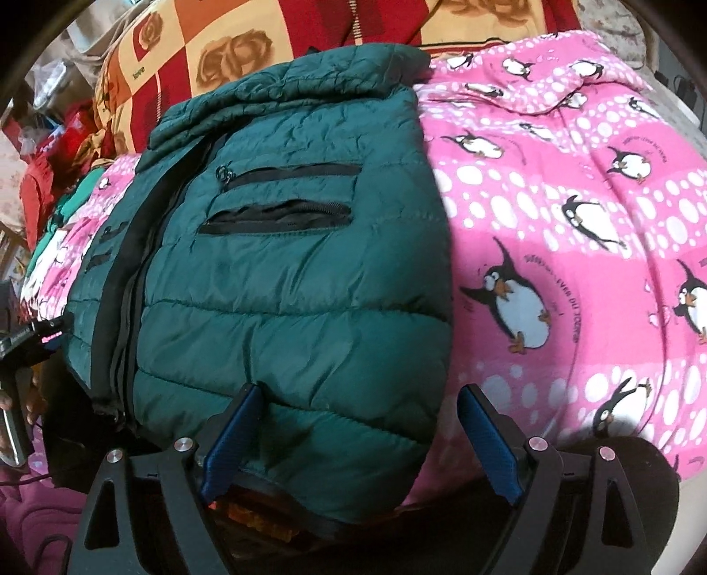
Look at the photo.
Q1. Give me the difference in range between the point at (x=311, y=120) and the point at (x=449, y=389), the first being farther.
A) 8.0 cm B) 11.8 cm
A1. A)

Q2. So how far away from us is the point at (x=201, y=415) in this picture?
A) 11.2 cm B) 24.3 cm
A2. A)

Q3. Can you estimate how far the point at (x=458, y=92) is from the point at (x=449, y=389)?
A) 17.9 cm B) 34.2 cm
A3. B)

